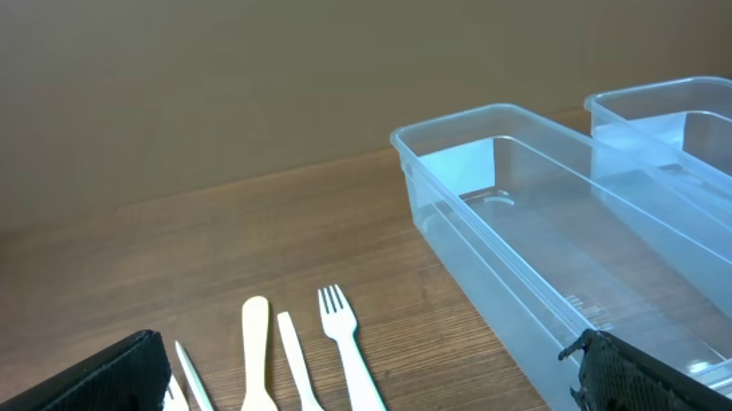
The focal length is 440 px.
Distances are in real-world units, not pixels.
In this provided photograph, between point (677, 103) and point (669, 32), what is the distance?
0.926 feet

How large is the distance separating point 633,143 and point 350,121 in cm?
35.6

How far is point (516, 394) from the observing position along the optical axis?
0.271m

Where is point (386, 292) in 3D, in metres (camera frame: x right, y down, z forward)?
(0.018, 0.074, 0.374)

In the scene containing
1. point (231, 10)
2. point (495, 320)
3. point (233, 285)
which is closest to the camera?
point (495, 320)

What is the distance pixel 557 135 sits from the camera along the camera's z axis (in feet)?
1.214

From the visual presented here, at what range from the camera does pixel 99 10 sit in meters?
0.491

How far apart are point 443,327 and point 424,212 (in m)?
0.114

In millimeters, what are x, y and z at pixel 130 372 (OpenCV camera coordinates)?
(-45, 32, 84)

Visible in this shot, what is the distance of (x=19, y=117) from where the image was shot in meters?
0.537

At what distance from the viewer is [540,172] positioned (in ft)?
1.354

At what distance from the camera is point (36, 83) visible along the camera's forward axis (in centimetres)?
52.1

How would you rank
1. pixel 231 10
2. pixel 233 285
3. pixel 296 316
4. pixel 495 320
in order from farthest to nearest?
pixel 231 10 → pixel 233 285 → pixel 296 316 → pixel 495 320

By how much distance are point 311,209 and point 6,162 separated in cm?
40.5

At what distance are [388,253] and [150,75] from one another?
1.215 feet

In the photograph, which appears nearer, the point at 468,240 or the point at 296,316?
the point at 468,240

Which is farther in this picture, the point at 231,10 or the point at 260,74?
the point at 260,74

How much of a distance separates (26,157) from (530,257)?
0.619 m

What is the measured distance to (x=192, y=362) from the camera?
1.125 feet

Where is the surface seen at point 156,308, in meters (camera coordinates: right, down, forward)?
(-0.195, 0.096, 0.409)

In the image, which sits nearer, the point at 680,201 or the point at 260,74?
the point at 680,201

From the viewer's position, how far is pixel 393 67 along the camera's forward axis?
22.63 inches

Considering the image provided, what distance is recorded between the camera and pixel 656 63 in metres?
0.632
